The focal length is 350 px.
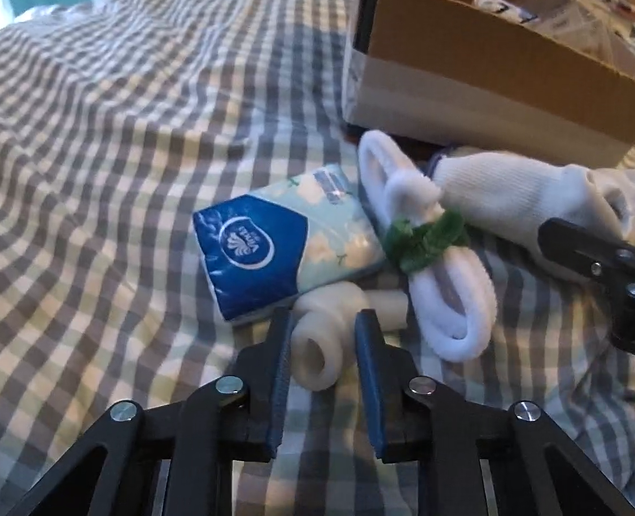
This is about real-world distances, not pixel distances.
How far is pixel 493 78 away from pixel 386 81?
5.5cm

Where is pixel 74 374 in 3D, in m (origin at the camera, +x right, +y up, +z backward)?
(-0.099, -0.050, -0.112)

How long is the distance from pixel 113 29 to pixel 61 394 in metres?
0.37

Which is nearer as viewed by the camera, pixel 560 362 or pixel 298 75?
pixel 560 362

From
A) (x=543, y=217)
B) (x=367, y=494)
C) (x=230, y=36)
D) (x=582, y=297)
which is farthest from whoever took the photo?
(x=230, y=36)

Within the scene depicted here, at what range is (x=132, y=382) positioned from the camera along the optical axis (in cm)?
11.8

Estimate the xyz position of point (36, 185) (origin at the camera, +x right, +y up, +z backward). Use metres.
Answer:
(-0.154, 0.036, -0.142)

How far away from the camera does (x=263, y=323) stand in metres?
0.14

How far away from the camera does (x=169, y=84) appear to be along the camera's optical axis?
223 mm

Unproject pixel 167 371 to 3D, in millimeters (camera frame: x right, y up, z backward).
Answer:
(-59, -46, -125)

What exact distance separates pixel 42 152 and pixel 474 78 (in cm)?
26.6

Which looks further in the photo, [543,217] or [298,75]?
[298,75]

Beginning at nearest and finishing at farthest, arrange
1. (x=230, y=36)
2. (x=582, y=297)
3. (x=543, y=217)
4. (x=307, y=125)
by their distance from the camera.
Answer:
1. (x=543, y=217)
2. (x=582, y=297)
3. (x=307, y=125)
4. (x=230, y=36)

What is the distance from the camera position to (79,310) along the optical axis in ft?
0.42

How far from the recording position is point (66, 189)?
0.17 meters

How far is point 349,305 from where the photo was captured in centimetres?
12.3

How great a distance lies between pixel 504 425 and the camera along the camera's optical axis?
0.06 metres

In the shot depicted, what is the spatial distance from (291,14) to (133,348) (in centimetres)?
33.4

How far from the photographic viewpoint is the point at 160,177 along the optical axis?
0.17 metres

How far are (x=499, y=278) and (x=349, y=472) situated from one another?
11.0cm

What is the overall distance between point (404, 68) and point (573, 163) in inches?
5.26

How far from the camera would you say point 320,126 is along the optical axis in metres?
0.21

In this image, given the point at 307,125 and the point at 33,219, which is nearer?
the point at 33,219
